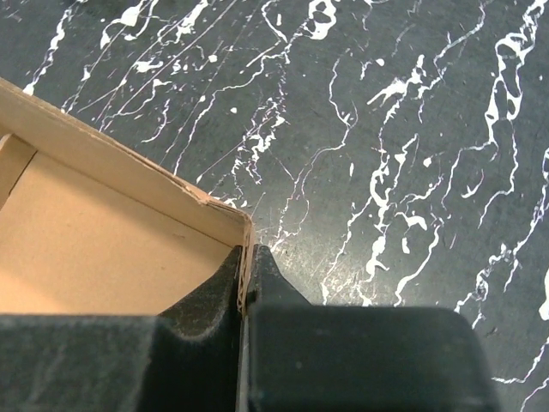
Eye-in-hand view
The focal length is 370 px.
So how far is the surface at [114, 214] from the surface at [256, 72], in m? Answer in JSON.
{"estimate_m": 0.156}
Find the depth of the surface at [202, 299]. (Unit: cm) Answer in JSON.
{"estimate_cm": 8.9}
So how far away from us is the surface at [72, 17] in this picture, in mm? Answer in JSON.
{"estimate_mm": 306}
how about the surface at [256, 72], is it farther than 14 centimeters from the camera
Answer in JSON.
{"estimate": true}
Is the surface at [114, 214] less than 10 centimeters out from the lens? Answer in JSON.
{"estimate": false}
